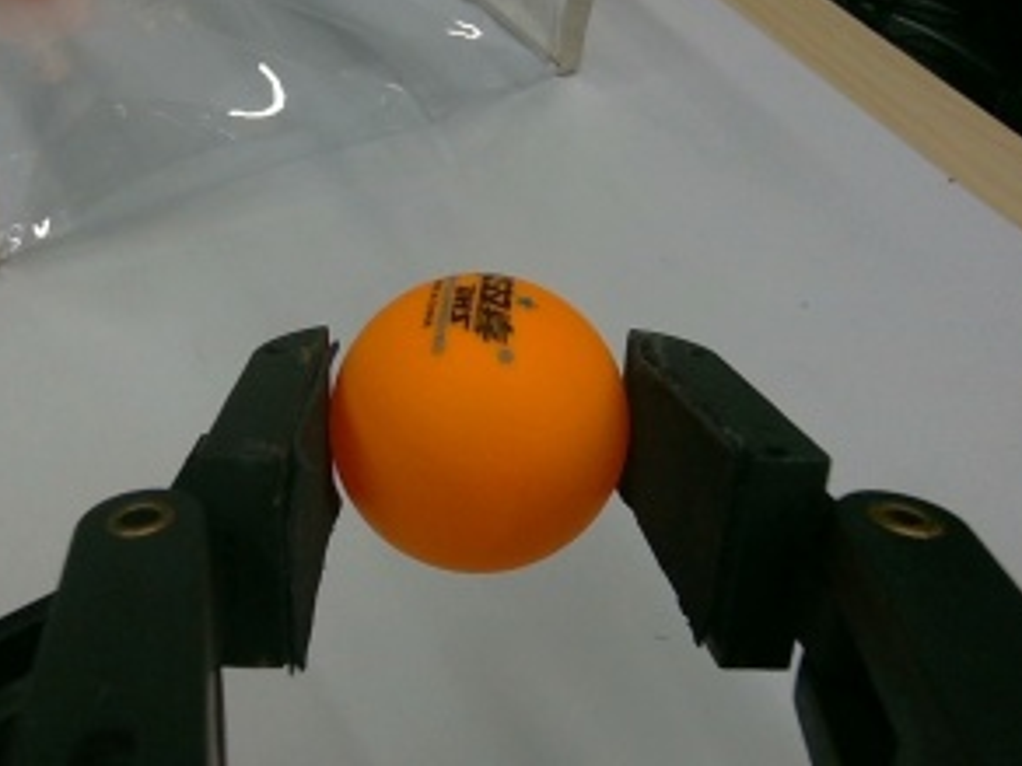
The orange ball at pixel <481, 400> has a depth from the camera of 7.7 cm.
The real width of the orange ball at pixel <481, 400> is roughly 3.4 cm.
